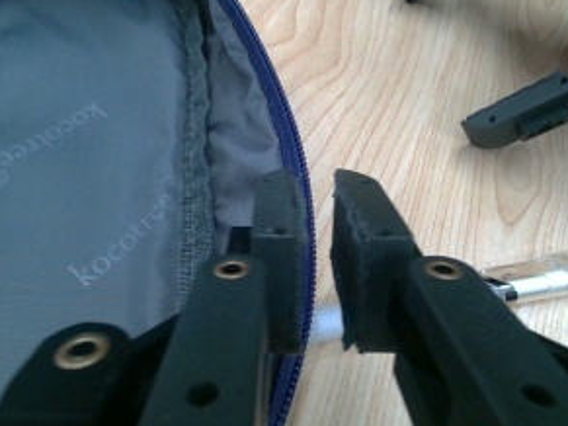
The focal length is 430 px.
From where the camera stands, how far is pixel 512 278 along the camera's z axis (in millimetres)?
156

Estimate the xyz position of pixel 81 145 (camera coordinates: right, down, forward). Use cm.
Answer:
(-6.9, -2.3, 14.5)

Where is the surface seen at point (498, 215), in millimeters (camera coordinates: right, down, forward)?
(89, 1, 174)

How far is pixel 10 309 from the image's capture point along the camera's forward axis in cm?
12.0

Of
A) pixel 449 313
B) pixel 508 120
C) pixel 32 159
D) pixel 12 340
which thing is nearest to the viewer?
pixel 449 313

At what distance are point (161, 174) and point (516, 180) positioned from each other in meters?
0.15

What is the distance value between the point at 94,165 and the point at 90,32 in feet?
0.20

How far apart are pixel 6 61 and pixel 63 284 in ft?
0.30

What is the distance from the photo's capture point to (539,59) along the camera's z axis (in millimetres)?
227

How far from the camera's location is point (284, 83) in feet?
0.61

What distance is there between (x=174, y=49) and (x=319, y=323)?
4.59 inches

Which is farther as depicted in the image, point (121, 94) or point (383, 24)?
point (383, 24)

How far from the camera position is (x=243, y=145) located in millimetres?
144

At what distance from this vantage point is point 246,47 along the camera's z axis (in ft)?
0.48

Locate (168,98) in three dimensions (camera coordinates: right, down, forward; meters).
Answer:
(-0.042, -0.042, 0.155)

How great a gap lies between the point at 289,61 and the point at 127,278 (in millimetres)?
121

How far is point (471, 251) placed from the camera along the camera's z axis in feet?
0.54

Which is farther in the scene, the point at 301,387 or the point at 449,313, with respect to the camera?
the point at 301,387

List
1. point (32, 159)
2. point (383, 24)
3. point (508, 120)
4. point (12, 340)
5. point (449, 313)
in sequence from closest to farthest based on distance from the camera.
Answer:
1. point (449, 313)
2. point (12, 340)
3. point (32, 159)
4. point (508, 120)
5. point (383, 24)

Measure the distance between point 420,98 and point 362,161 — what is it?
51 mm

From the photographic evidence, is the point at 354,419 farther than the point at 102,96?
No

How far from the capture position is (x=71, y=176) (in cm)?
14.0

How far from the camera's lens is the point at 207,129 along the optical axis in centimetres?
15.0
